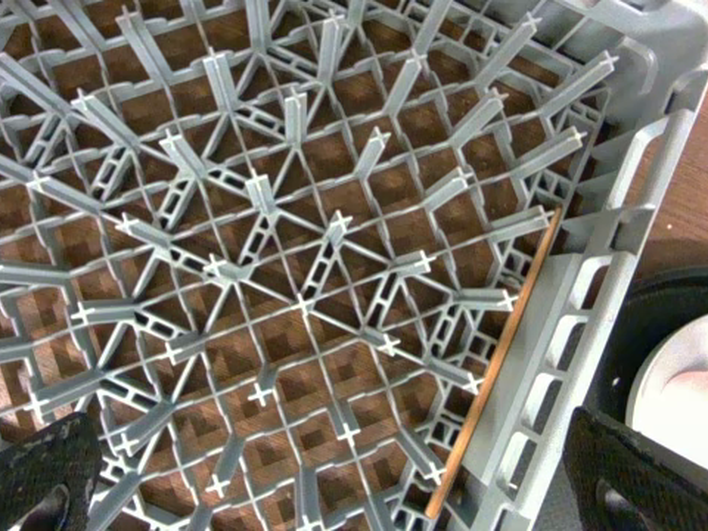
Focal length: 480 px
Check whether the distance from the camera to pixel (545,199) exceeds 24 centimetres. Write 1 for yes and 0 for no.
1

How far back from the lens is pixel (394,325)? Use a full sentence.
From the lens, pixel (394,325) is about 34.9 centimetres away.

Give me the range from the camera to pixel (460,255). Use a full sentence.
Judging by eye, pixel (460,255) is 36.4 centimetres from the camera.

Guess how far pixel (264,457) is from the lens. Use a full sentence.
Seen from the camera, pixel (264,457) lies at a depth of 34.1 centimetres.

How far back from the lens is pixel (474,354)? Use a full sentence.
The depth of pixel (474,354) is 35.2 centimetres.

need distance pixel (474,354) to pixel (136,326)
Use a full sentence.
Pixel (136,326) lies at a distance from pixel (474,354) of about 24.1 centimetres.

